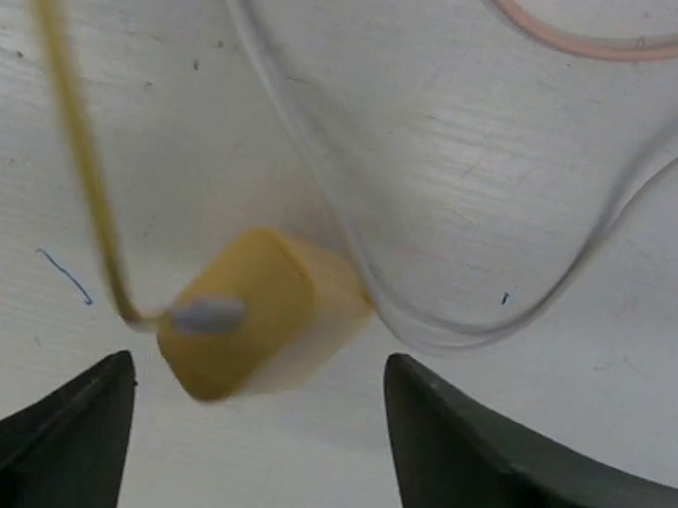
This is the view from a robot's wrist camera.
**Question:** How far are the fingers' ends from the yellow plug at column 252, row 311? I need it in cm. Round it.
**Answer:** 2 centimeters

